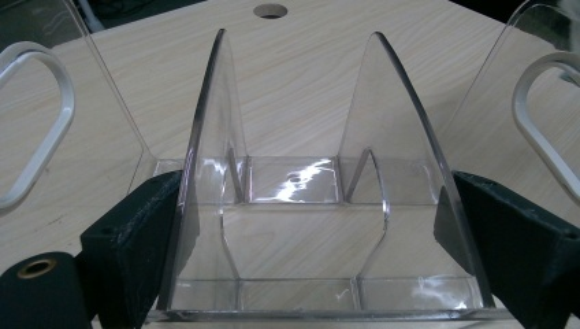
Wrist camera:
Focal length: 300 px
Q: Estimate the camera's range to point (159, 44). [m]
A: 0.371 meters
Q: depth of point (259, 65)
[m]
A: 0.347 meters
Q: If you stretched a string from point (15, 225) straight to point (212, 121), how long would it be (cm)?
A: 20.6 centimeters
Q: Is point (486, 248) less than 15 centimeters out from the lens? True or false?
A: true
